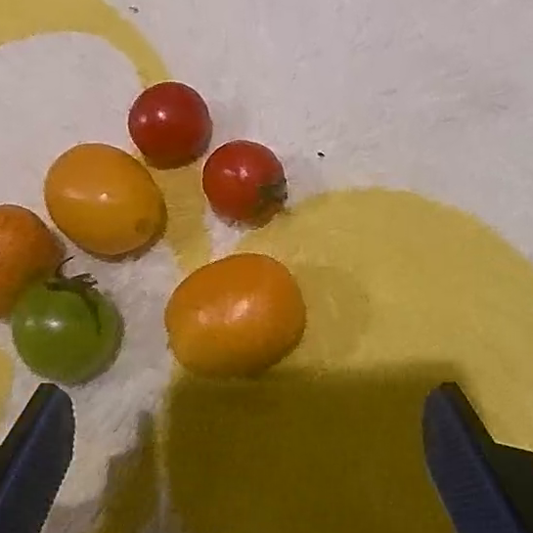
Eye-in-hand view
Query: Sorting detections by x descending, would the green tomato at pixel 65,331 come after or before an object sitting exactly at the image centre?
Result: after
Query: After a left-right mirror of this image, would the green tomato at pixel 65,331 sit in the left or right half?
Result: right
